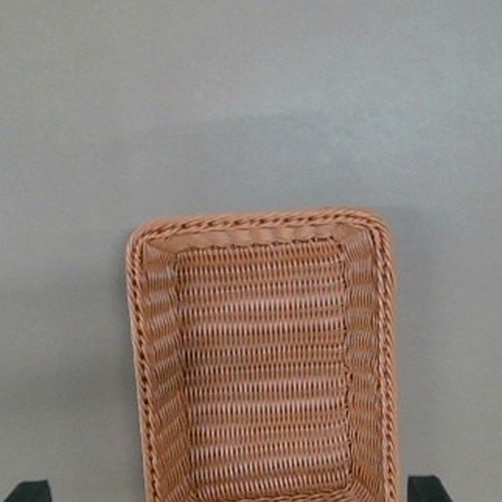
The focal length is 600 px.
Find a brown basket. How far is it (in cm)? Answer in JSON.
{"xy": [261, 313], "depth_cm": 61.1}
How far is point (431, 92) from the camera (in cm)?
58.5
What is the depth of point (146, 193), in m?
0.594
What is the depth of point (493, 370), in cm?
62.4
